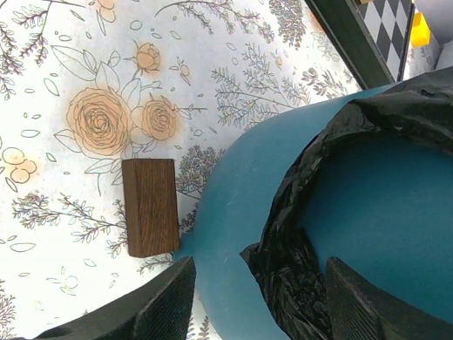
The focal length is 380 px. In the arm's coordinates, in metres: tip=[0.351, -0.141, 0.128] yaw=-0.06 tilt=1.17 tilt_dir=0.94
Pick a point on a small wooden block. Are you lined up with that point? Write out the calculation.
Small wooden block: pixel (151, 206)
Going straight down, the gripper lands at: (253, 259)
Gap right in the picture ≈ 0.019 m (as if seen from straight overhead; perspective puts the point's pixel left of the landing spot)
Gap up in the picture ≈ 0.023 m
Picture right, in the arm's axes = (cos(yaw), sin(yaw)) = (cos(-0.06), sin(-0.06)) = (0.998, -0.060)
Picture up, in the arm's axes = (-sin(yaw), cos(yaw)) = (0.060, 0.998)
Move = gap right * picture right + gap up * picture up = 0.019 * (0.998, -0.060) + 0.023 * (0.060, 0.998) = (0.020, 0.022) m
Goal = tip + move = (0.351, -0.141) + (0.020, 0.022) = (0.371, -0.119) m
Length of the move = sqrt(0.020^2 + 0.022^2) = 0.030 m
Lined up (within 0.02 m)? 0.030 >= 0.02, so no
